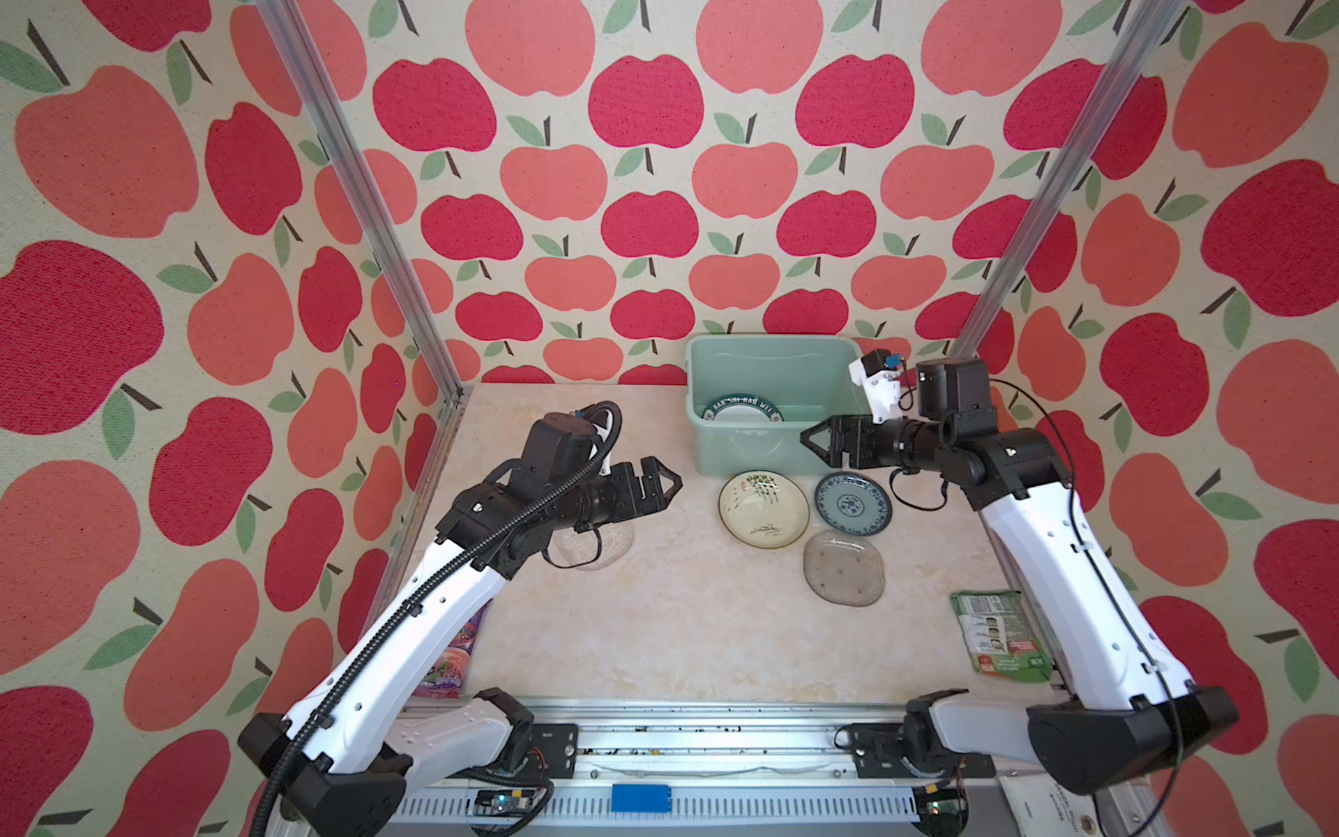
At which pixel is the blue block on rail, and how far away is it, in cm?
(651, 797), 72.4 cm
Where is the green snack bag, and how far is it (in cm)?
(1006, 624), 85.8 cm
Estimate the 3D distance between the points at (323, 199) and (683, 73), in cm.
60.1
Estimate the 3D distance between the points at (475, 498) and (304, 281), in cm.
55.2
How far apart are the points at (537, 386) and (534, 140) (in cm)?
54.6
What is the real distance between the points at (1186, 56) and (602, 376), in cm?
109.2
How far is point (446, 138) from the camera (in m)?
0.851
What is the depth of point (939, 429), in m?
0.562
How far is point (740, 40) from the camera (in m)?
0.767
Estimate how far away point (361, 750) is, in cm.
39.0
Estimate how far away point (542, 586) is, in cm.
92.3
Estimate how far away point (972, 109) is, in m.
0.824
